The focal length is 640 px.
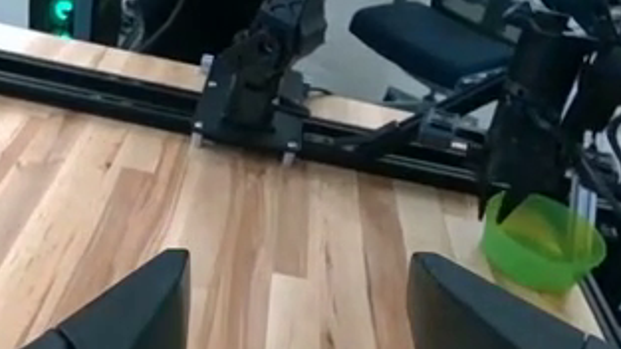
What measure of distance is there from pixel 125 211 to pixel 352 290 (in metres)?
0.226

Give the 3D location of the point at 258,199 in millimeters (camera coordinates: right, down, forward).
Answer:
(-56, 26, 676)

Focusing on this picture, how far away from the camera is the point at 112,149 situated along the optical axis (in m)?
0.680

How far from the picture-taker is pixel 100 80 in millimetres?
763

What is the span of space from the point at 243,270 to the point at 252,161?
18.4cm

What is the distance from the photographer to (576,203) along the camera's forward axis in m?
0.734

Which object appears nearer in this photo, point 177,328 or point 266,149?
point 177,328

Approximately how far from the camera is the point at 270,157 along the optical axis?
74.9 cm

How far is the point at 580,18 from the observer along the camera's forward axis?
58.2cm

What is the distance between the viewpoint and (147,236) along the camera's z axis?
0.580 meters

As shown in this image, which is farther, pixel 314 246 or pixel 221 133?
pixel 221 133

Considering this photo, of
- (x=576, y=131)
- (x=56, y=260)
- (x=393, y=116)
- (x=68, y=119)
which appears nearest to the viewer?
(x=56, y=260)

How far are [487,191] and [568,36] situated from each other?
0.204m

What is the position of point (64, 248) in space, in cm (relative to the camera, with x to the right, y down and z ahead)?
(-21.4, 6.4, 54.0)

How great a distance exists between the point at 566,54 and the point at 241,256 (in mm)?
344

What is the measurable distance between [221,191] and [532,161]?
30.8cm

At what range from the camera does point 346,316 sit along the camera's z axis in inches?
22.27

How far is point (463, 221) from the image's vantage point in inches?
29.12

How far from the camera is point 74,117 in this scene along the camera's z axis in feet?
2.334

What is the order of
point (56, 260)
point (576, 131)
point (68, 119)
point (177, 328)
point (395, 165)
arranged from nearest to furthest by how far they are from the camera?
1. point (177, 328)
2. point (56, 260)
3. point (576, 131)
4. point (68, 119)
5. point (395, 165)

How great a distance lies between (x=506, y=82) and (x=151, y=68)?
45.1cm

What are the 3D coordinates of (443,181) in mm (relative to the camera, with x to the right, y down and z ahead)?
(156, 8, 788)

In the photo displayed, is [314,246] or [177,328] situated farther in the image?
[314,246]
